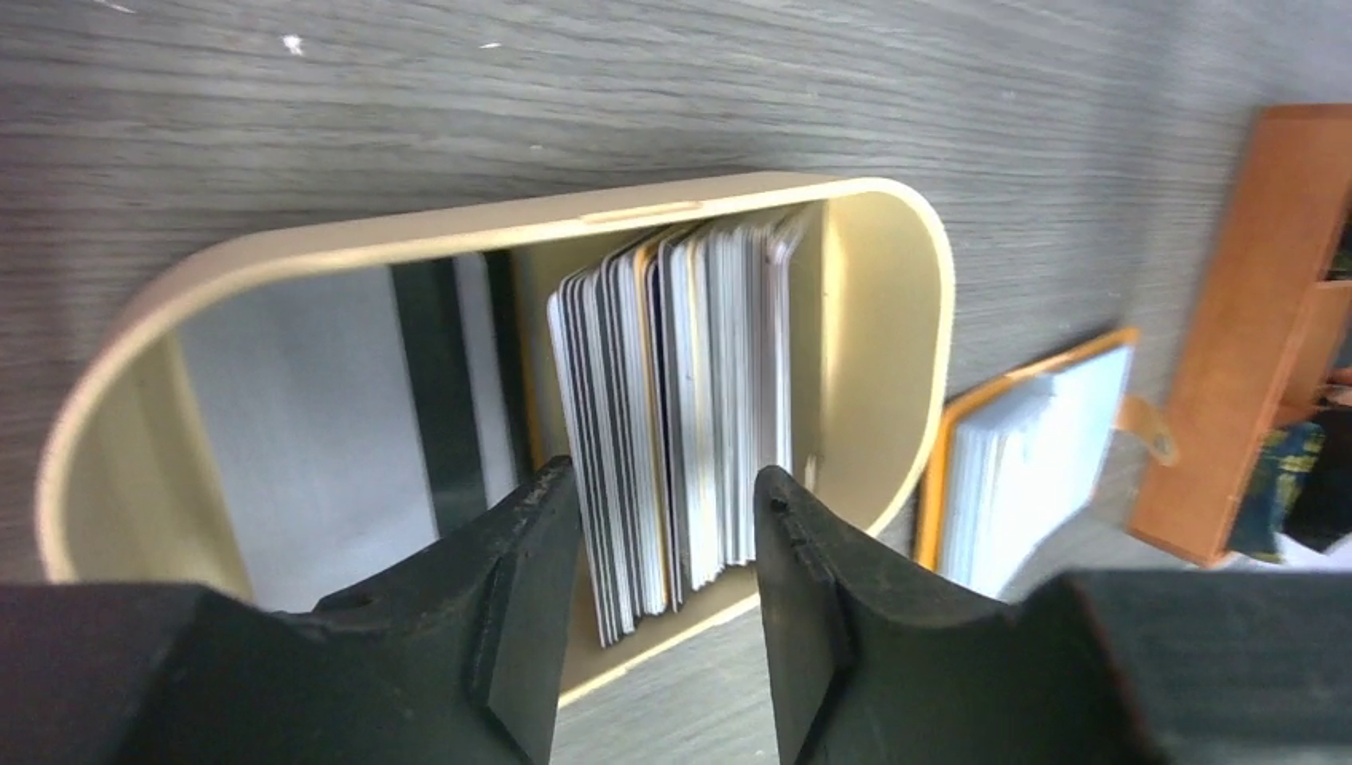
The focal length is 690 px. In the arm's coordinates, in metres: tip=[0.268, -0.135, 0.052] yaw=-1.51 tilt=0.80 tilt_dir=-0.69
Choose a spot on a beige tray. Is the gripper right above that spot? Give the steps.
Beige tray: pixel (133, 518)
Where the gripper would land: (662, 468)
Gap right in the image: about -0.093 m
Gap up in the image: about 0.005 m (measured parallel to the ground, though from here the point appears below the landing spot)
Image right, in the arm's axes = (cos(yaw), sin(yaw)) = (cos(-1.51), sin(-1.51)) = (0.061, -0.998)
Image up, in the arm's axes = (-sin(yaw), cos(yaw)) = (0.998, 0.061)
Move = gap right * image right + gap up * image up = -0.093 * (0.061, -0.998) + 0.005 * (0.998, 0.061) = (-0.001, 0.093) m
Target = tip + move = (0.268, -0.135) + (-0.001, 0.093) = (0.267, -0.042) m
Length of the move = sqrt((-0.001)^2 + 0.093^2) = 0.093 m
Lined up (within 0.02 m)? 0.093 >= 0.02, so no
